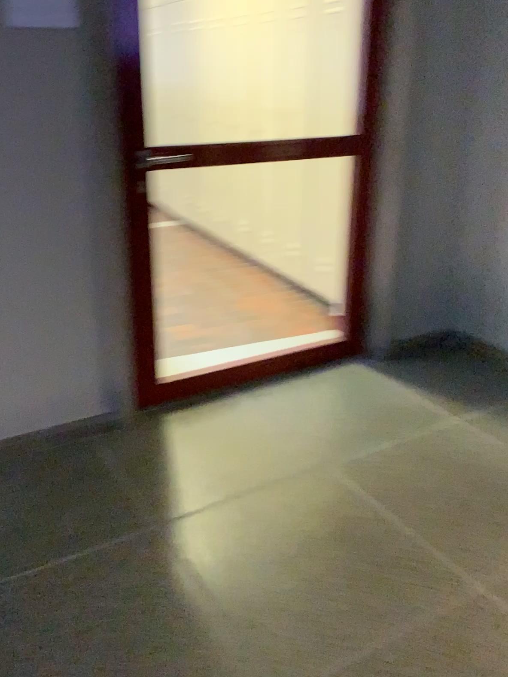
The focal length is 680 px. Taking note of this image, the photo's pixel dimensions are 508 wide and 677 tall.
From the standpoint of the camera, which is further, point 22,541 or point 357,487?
point 357,487

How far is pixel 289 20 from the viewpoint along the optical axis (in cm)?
405

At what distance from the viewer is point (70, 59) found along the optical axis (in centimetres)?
224

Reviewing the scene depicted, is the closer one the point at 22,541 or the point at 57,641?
the point at 57,641

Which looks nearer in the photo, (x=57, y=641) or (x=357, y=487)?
(x=57, y=641)

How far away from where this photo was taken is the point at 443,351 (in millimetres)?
3518

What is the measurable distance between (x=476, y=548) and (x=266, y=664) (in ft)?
2.55

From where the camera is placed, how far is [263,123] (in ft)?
15.2

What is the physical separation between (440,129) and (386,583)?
216cm

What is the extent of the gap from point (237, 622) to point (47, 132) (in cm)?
165

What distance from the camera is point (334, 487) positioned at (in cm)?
242

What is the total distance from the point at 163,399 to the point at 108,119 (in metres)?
1.21

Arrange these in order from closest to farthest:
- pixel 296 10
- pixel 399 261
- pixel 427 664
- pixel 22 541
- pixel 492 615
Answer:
pixel 427 664 → pixel 492 615 → pixel 22 541 → pixel 399 261 → pixel 296 10

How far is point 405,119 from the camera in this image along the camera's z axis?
3003 mm

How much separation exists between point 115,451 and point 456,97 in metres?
2.23

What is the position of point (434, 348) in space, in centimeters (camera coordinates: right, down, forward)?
(93, 5, 355)

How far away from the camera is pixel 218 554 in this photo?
2.09 metres

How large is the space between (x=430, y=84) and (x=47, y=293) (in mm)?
1944

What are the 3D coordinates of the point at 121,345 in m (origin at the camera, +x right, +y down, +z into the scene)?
(-0.52, 0.03, 2.67)

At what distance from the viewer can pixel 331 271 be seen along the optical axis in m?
4.09

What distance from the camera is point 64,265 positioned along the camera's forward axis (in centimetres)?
247

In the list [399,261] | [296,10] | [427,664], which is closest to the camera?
[427,664]

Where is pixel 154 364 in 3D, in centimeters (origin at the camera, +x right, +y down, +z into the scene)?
(-44, 12, 304)
